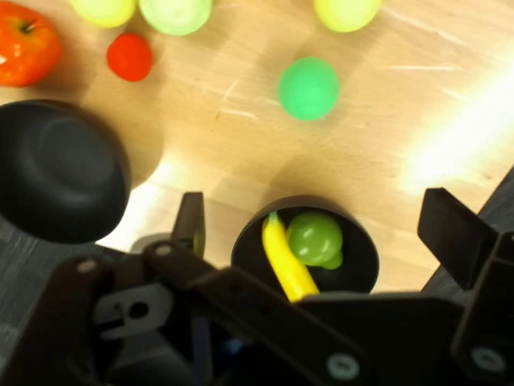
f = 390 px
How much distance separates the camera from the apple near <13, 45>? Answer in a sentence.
The camera sees the apple near <13, 45> at a depth of 37.1 centimeters.

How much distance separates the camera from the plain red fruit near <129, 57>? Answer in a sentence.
The camera sees the plain red fruit near <129, 57> at a depth of 38.8 centimeters.

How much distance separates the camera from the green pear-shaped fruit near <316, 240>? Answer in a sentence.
The camera sees the green pear-shaped fruit near <316, 240> at a depth of 44.5 centimeters.

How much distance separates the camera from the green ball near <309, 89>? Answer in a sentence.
The camera sees the green ball near <309, 89> at a depth of 37.8 centimeters.

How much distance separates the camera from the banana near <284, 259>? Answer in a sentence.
The camera sees the banana near <284, 259> at a depth of 45.6 centimeters.

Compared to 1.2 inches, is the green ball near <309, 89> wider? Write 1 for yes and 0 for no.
1

